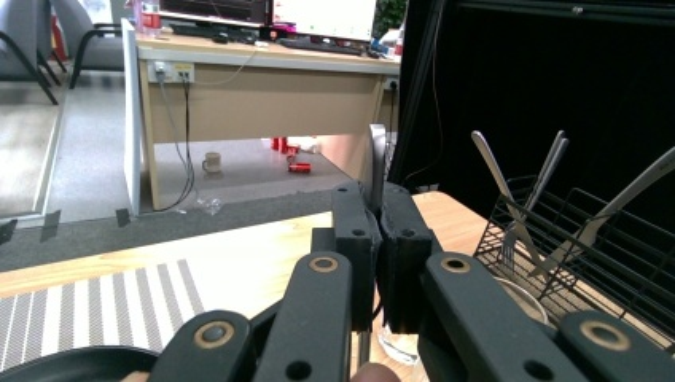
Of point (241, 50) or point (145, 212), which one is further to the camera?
point (145, 212)

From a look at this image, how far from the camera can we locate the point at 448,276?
0.228 ft

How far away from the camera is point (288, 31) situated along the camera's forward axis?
76.46 inches

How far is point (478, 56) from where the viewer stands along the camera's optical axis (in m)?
1.393

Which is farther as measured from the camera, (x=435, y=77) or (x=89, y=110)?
(x=89, y=110)

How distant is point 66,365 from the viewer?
268mm

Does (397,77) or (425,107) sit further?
(397,77)

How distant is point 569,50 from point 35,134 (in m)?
2.756

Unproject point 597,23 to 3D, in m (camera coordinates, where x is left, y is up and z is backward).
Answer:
(-0.773, 0.496, -1.014)

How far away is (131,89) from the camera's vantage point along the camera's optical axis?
1.381 meters

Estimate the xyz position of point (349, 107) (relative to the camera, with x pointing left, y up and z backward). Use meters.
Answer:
(-0.070, 0.457, -1.899)

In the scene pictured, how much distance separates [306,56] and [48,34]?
259.2 cm

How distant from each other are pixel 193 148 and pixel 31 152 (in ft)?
2.747

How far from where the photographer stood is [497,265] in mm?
477

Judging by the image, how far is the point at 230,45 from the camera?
151.2cm

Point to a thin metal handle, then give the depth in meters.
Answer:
(378,164), 0.093 meters

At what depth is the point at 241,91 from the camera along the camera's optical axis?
1535 mm

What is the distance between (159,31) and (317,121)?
812 mm
